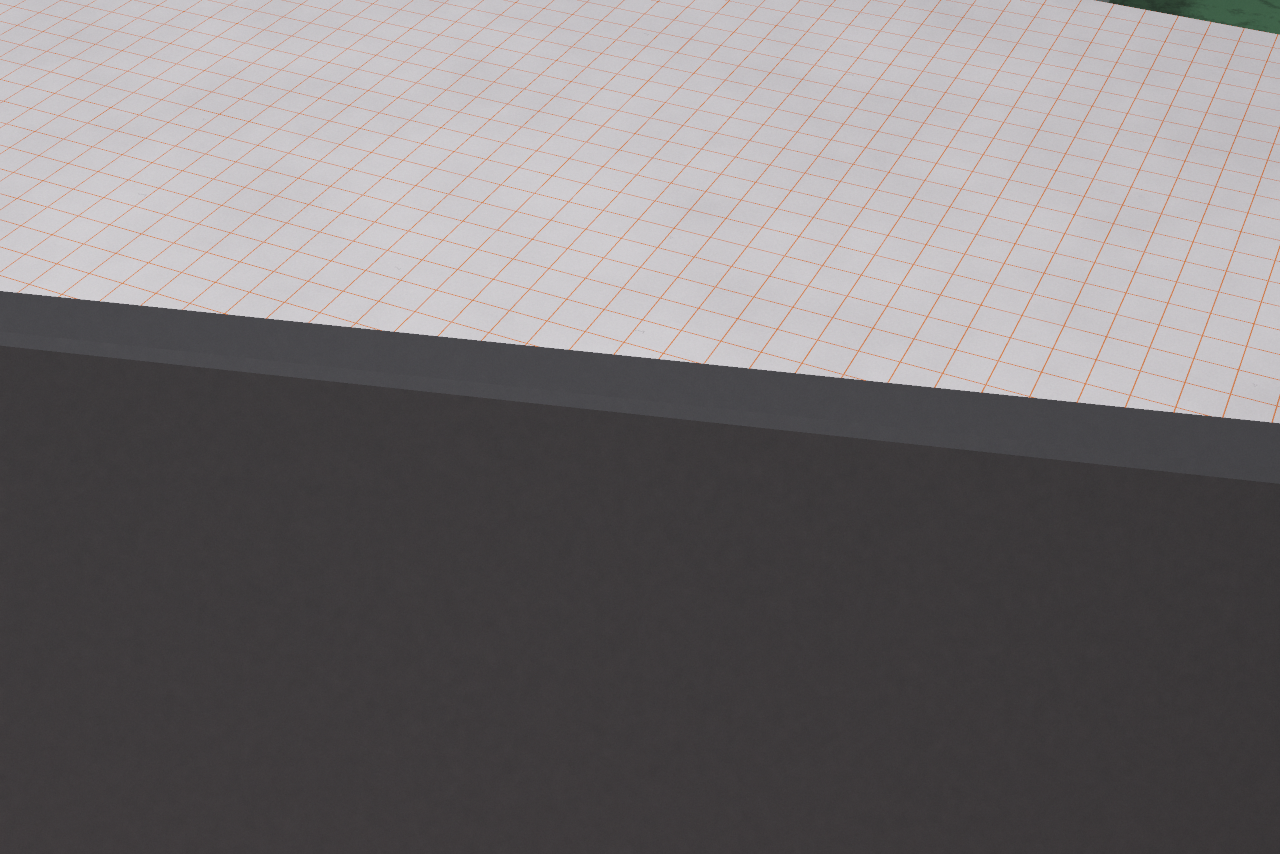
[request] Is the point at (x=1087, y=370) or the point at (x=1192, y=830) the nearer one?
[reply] The point at (x=1192, y=830) is closer to the camera.
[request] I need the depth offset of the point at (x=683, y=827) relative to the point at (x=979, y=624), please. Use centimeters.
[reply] By about 3.7 cm.
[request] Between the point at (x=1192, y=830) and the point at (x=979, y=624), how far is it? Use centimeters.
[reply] About 4.3 cm, straight-line.
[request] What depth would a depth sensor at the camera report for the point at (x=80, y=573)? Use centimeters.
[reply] Estimated at 19.9 cm.
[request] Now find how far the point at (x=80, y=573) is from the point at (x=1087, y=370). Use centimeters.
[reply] Just about 40.1 cm.
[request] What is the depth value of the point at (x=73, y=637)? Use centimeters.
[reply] 20.8 cm from the camera.
